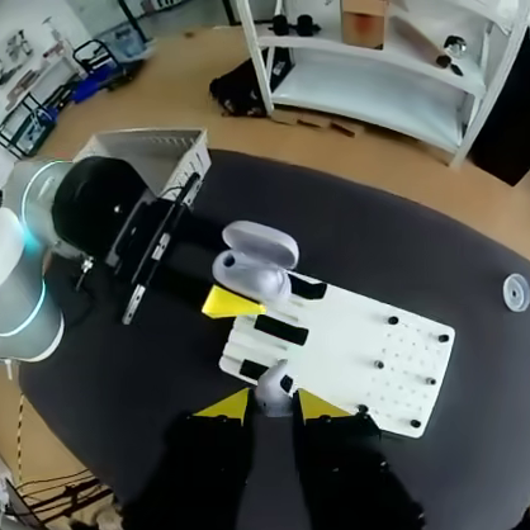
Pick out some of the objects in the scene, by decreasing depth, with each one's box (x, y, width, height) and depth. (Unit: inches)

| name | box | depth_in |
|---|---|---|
| black bag | [209, 48, 84, 69] | 50.2 |
| white shelf | [273, 49, 189, 103] | 46.6 |
| white plastic basket | [74, 128, 136, 76] | 17.9 |
| white pegboard | [219, 285, 236, 152] | 12.7 |

